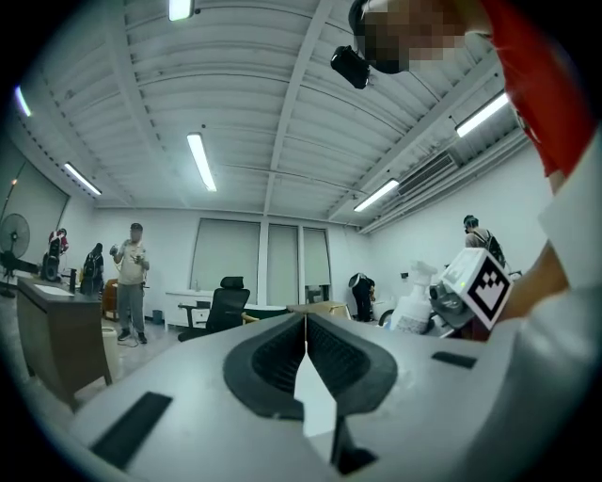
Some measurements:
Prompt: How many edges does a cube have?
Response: A cube has 12 edges.

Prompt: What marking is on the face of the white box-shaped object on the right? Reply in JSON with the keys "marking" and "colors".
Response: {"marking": "square blocky code-like marker", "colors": ["black", "white"]}

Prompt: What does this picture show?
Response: A wide fisheye view from a gripper shows a white-walled room with several people, desks, an office chair and long ceiling lights.

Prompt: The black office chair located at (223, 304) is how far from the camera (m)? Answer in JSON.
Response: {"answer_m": 1.55}

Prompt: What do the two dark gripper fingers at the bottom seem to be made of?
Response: Rubber or flexible plastic

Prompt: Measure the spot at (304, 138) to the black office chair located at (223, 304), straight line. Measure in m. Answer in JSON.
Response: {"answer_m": 2.48}

